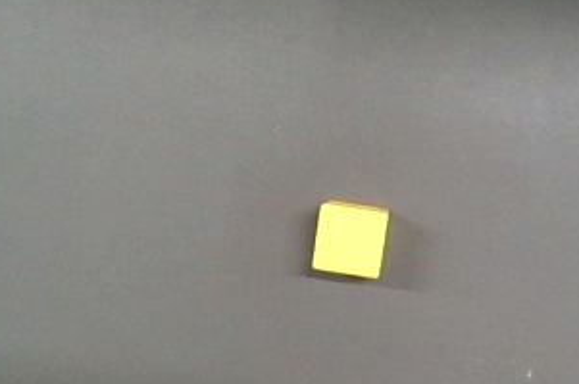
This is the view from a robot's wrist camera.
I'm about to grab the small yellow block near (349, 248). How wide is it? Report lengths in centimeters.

5.0 cm.

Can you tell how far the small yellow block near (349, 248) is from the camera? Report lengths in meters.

0.553 m.

